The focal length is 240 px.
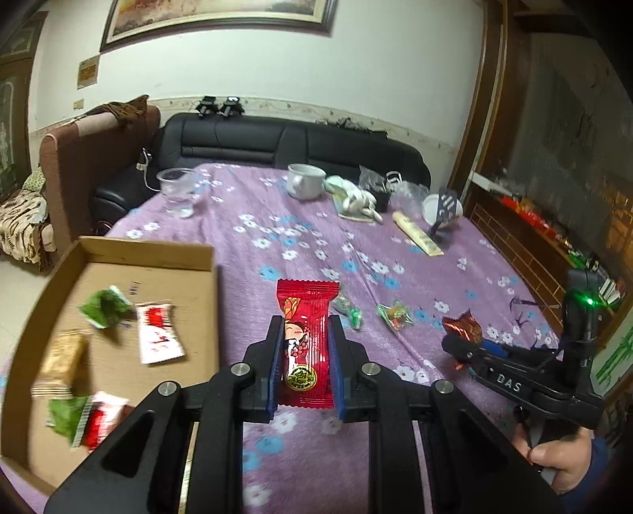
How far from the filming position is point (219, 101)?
1347 millimetres

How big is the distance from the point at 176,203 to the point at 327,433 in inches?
16.03

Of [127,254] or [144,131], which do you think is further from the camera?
[144,131]

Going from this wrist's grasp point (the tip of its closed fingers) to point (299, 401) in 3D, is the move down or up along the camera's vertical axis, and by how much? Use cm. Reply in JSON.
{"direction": "down", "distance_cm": 3.0}

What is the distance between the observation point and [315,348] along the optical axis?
0.11 meters

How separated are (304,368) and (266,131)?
1.50m

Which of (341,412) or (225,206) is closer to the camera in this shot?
(341,412)

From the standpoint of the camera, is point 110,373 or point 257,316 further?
point 257,316

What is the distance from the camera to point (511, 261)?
0.86 metres

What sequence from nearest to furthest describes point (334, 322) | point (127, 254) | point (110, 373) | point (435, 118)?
point (334, 322), point (110, 373), point (127, 254), point (435, 118)

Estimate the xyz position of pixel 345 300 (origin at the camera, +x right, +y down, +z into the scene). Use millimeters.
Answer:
(50, 50, 290)

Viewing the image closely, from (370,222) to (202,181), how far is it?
15.88 inches

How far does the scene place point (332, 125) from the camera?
4.812 feet

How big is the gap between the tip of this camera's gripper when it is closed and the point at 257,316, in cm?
14.1

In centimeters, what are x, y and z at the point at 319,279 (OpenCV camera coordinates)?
(2.1, 2.8, 32.6)

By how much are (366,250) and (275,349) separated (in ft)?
1.11

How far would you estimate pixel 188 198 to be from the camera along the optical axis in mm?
392

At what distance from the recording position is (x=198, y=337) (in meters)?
0.22

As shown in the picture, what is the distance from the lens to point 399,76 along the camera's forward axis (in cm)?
129.5

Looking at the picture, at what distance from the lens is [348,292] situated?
31.9cm

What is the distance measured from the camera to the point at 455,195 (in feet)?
1.57

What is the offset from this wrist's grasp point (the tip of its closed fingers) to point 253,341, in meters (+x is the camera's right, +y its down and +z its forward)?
(-0.051, 0.048, 0.100)

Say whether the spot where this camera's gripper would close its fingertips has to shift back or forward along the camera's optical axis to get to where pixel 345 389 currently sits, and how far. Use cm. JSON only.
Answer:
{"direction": "back", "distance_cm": 6.0}

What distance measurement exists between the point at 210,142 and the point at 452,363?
5.125 ft

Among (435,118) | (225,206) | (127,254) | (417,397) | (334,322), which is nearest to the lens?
(417,397)

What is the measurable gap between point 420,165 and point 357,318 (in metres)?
1.60

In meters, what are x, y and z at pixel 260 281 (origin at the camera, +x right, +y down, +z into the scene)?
(-0.056, 0.029, 0.303)
